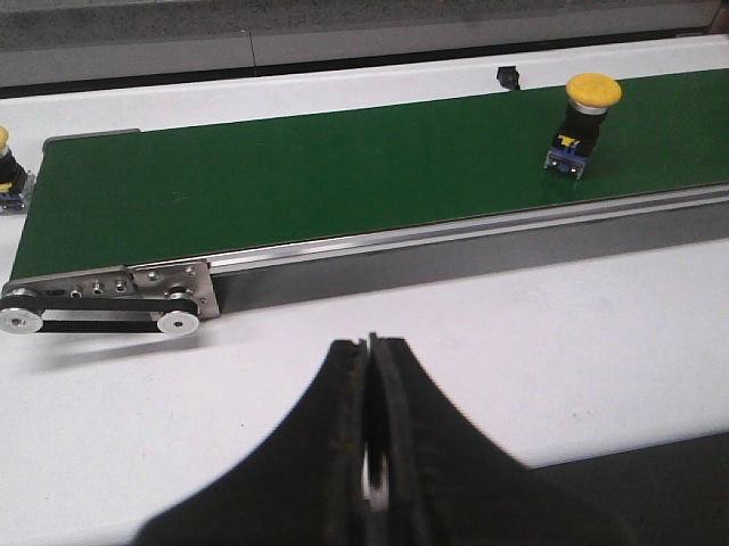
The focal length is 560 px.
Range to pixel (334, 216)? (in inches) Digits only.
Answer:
16.3
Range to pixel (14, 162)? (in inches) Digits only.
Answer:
19.3
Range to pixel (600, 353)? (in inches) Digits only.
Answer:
16.4
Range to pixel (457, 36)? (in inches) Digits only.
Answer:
26.5
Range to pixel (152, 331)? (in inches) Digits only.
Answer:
15.6
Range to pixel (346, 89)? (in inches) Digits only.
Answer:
25.3
